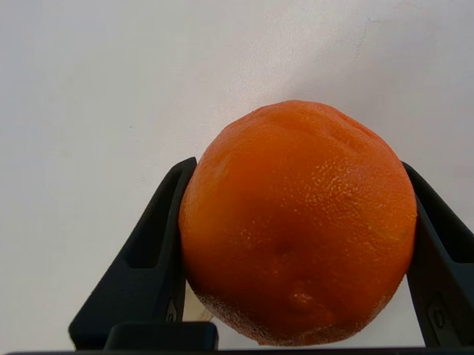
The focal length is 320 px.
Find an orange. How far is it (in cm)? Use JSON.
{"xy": [299, 211], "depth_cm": 7.1}
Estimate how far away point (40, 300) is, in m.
0.170
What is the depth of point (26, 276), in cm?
16.7
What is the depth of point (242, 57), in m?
0.145
